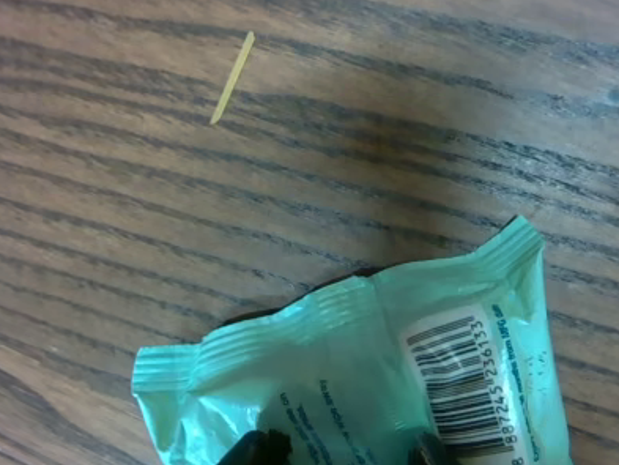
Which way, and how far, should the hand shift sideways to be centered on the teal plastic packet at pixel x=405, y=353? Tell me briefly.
Probably 1.2 cm to the right.
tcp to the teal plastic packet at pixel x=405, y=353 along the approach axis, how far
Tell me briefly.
The teal plastic packet at pixel x=405, y=353: 0.9 cm.
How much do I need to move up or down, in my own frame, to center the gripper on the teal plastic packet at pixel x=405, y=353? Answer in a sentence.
Offset is 1.8 cm up.
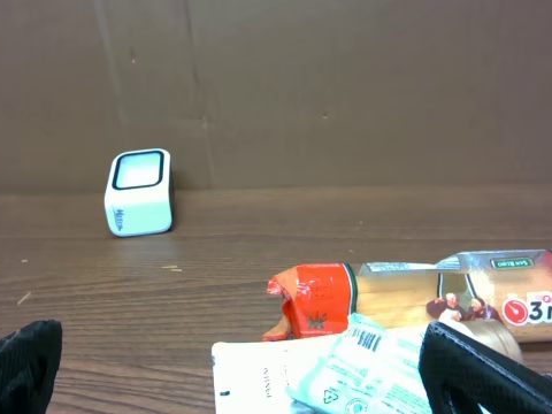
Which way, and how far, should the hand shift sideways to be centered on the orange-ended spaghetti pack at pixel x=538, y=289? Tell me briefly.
Probably 24.2 cm to the right.
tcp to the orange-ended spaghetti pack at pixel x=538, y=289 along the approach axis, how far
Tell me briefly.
The orange-ended spaghetti pack at pixel x=538, y=289: 17.4 cm.
